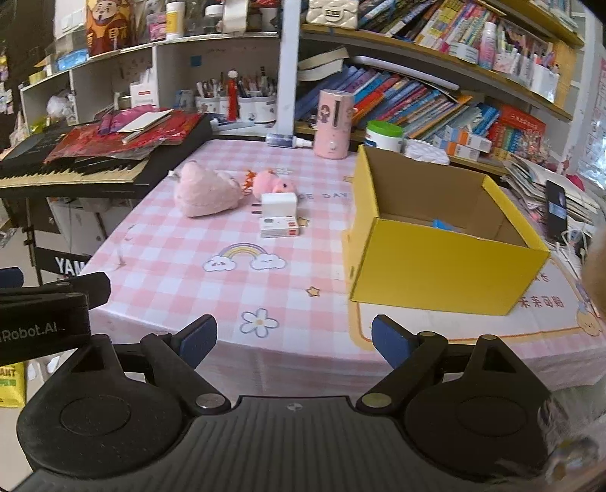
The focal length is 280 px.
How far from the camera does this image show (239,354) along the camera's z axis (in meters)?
0.27

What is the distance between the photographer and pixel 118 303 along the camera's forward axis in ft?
0.95

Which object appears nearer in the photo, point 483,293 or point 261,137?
point 483,293

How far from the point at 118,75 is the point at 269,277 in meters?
1.15

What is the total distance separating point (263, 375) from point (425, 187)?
37.8cm

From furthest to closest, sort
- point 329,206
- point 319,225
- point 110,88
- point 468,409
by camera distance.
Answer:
point 110,88, point 329,206, point 319,225, point 468,409

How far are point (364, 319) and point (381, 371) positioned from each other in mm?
63

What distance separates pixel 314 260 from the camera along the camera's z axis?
37.3cm

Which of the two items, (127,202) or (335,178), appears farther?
(127,202)

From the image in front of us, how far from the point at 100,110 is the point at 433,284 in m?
1.21

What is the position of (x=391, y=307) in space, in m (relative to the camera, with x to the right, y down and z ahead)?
(0.117, 0.066, 0.317)

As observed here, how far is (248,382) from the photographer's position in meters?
0.30

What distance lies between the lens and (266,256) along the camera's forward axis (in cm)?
37.4

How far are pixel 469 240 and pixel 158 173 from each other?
1.812 ft

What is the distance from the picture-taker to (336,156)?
646 mm

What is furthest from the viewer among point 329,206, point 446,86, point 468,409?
point 446,86

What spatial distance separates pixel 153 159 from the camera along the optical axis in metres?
0.55

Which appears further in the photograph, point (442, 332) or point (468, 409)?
point (442, 332)

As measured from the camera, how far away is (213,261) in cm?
35.8

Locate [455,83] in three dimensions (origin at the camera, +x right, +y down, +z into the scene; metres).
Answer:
(0.504, -0.517, 0.653)

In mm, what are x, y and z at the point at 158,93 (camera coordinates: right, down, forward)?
(-411, -487, 706)

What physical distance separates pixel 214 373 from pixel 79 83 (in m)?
1.10

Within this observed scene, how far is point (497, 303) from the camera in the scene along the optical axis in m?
0.29
